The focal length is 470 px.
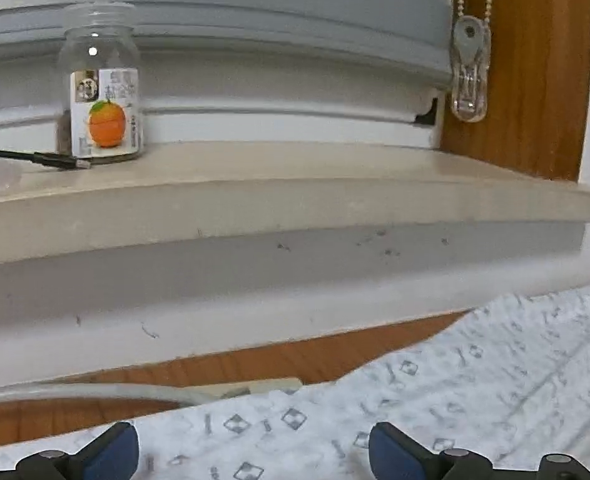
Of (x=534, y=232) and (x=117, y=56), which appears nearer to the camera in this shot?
(x=117, y=56)

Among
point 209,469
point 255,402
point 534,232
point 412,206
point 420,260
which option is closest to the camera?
point 209,469

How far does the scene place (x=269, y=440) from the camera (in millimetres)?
183

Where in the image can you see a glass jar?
(102,84)

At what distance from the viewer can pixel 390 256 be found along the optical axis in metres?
0.30

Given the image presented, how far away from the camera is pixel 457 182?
259mm

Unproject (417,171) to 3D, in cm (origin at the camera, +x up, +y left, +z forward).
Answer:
(4.1, -7.1, 26.7)

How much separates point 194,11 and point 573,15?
0.29 m

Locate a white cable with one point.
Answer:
(25, 394)

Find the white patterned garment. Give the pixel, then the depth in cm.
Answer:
(526, 384), 24.0 cm

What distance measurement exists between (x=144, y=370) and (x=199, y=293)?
5.2cm

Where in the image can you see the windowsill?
[244,190]

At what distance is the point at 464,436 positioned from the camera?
19.2 centimetres

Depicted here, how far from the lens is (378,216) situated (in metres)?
0.24

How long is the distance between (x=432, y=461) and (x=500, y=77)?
13.12 inches

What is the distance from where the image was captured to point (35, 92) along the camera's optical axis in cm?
24.9

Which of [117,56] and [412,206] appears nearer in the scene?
[117,56]

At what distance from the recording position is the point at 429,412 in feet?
0.68

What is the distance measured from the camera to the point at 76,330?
220 millimetres

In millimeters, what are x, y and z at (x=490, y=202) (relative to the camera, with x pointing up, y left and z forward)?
(27, -122, 276)

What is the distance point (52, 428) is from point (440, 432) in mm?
179
